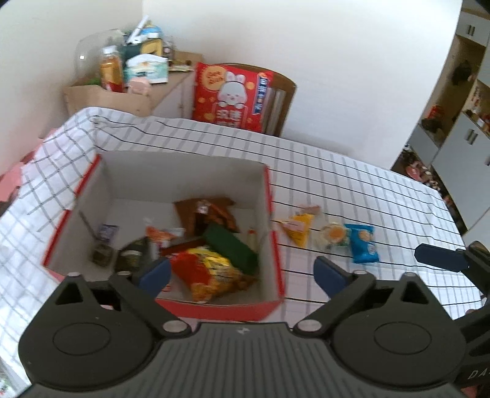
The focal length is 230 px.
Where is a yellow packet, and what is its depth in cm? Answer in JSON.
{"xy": [296, 227], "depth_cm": 37.6}
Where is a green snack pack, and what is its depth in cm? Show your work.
Pixel: (222, 241)
Edges: (206, 229), (257, 268)
Apparent size = √((257 - 206)² + (268 - 229)²) = 64 px
Actual size ≈ 9.0 cm
Distance from the camera = focal length · actual size / apparent size = 230 · 9.0 / 64 = 32.3 cm
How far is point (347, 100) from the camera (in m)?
1.026
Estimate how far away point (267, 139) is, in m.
0.579
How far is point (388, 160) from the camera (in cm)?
125.1
